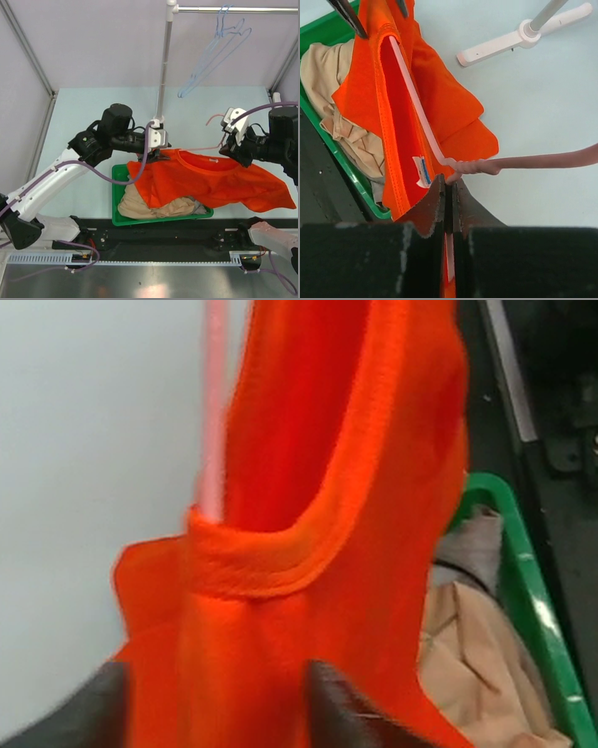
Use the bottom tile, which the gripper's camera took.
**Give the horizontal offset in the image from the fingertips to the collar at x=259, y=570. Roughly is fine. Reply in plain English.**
The lateral move that lines the hand up with the collar at x=259, y=570 is 1cm right.

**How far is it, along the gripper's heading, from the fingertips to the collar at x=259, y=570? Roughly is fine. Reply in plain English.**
The collar at x=259, y=570 lies ahead of the gripper tips, along the gripper axis, by 1cm.

